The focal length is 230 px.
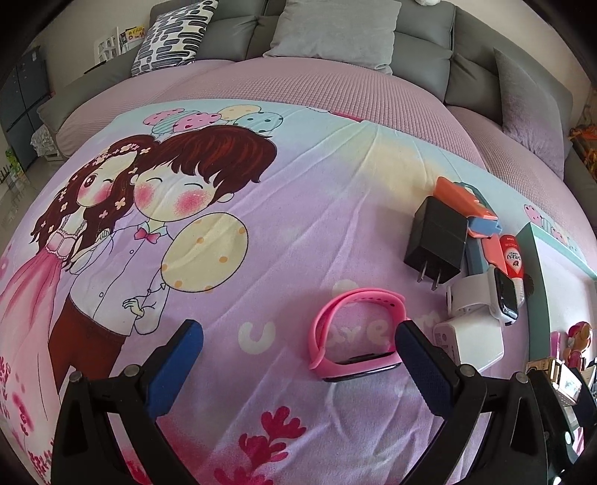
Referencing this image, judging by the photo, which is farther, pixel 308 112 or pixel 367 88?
pixel 367 88

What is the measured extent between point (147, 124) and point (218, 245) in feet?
0.87

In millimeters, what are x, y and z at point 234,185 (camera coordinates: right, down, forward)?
(-52, -59, 177)

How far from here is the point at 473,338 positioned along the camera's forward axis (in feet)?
0.33

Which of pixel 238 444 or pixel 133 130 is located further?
pixel 133 130

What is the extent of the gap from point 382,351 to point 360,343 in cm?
1.5

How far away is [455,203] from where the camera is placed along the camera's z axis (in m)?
0.16

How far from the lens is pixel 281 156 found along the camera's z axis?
0.20 metres

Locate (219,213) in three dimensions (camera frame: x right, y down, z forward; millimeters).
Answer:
(-58, -33, 164)

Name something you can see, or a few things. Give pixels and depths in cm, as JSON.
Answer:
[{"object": "white charger", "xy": [470, 343], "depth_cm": 9.9}, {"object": "pink wristband", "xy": [355, 328], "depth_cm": 12.8}, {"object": "cartoon blanket", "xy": [186, 223], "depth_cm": 16.0}, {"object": "white smartwatch", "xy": [485, 294], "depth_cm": 10.0}, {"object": "black charger", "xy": [436, 238], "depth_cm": 13.4}]

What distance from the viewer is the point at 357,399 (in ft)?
0.34

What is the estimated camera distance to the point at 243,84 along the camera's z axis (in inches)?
13.93

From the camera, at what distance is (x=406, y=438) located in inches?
3.57

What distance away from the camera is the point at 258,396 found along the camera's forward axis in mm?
103

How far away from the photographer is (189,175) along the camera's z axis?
0.595 feet

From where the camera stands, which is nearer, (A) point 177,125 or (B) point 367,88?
(A) point 177,125

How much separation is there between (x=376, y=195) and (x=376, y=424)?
0.17 metres

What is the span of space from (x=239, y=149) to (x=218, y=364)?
0.622 ft
